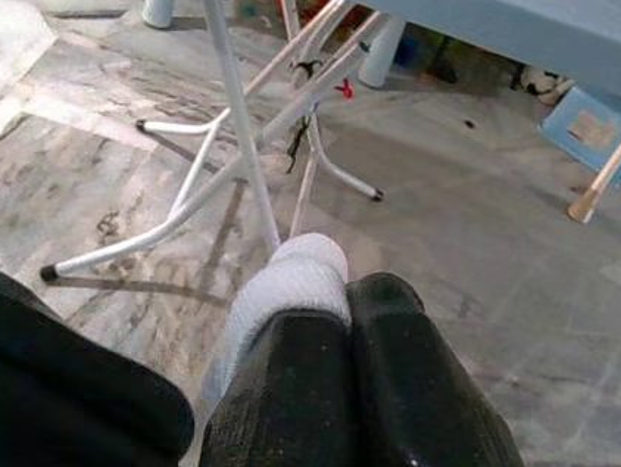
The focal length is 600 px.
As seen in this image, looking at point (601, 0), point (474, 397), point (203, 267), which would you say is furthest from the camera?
point (203, 267)

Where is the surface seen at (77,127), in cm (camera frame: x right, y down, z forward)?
(-51.1, -23.1, 128.9)

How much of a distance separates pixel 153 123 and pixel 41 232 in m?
0.375

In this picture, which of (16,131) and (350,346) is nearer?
(350,346)

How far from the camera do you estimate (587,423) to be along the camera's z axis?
1.136 meters

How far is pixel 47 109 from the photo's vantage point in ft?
4.266

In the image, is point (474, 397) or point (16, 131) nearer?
point (474, 397)

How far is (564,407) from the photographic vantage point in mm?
1147

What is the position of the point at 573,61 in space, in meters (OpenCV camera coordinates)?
(0.234, -0.153, 0.558)

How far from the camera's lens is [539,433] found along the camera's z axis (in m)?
1.088

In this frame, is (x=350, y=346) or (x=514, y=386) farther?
(x=514, y=386)

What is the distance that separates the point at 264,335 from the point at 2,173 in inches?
48.78

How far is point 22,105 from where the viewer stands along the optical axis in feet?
4.214

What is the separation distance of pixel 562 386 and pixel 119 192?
3.173ft

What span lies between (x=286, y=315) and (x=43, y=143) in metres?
1.296

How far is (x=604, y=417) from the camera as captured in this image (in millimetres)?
1158

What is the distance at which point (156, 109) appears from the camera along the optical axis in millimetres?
1406

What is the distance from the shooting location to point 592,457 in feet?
3.562

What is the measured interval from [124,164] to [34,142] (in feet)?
0.619

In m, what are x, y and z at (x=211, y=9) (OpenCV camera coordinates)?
(-0.125, -0.278, 0.756)

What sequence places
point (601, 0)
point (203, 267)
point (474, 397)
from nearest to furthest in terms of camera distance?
point (474, 397), point (601, 0), point (203, 267)

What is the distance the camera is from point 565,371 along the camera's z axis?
1.211 m
